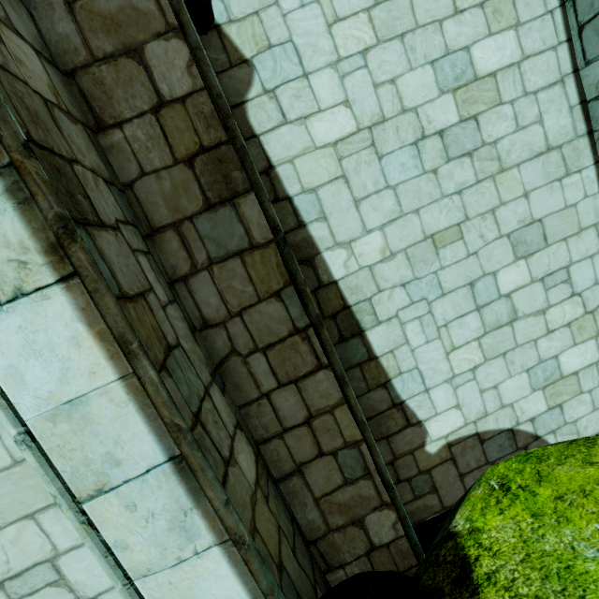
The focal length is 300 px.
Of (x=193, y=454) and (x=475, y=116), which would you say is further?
(x=475, y=116)

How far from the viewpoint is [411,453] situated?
3.68 m

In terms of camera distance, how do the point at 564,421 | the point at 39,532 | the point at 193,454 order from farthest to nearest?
the point at 564,421 > the point at 39,532 > the point at 193,454

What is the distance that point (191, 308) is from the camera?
244 cm

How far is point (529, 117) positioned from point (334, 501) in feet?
14.6

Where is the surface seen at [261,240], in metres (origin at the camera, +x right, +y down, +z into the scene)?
(-0.31, -0.48, 2.42)

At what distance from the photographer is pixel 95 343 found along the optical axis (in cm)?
142

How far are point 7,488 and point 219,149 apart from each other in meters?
2.60

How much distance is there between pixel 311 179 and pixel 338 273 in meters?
1.02

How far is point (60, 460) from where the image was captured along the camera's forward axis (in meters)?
1.48

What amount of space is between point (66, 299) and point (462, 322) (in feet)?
12.0

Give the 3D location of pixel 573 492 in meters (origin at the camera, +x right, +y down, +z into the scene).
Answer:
(1.02, 0.72, 1.11)

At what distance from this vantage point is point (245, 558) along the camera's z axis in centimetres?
163

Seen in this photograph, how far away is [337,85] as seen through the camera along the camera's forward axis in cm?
298

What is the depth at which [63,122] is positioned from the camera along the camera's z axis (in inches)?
69.3

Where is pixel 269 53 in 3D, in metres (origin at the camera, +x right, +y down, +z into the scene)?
(-0.29, -2.36, 2.87)

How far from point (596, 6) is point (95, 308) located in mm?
4861

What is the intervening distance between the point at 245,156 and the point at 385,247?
175cm

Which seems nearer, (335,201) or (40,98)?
(40,98)

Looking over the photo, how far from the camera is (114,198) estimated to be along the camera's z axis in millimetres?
1995

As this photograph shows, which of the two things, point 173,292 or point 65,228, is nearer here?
point 65,228

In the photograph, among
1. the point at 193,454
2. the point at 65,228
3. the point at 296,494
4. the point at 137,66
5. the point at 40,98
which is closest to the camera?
the point at 65,228

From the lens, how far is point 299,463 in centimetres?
275
